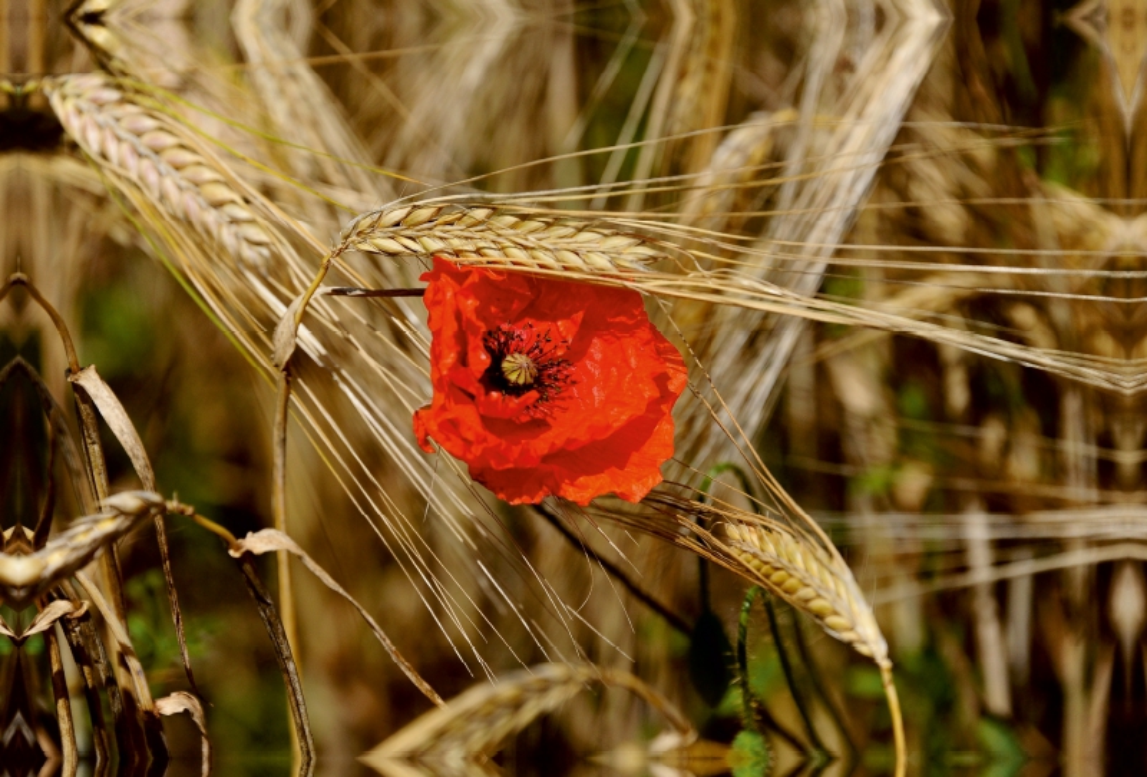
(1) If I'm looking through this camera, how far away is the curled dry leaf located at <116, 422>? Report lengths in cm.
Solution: 25.1
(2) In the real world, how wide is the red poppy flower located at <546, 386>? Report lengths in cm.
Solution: 6.3
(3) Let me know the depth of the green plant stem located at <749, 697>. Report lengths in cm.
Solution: 30.2
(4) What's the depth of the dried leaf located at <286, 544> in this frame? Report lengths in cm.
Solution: 24.5
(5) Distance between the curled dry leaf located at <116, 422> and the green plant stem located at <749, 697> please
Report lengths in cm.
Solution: 17.5
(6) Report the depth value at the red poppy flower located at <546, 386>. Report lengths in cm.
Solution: 25.7
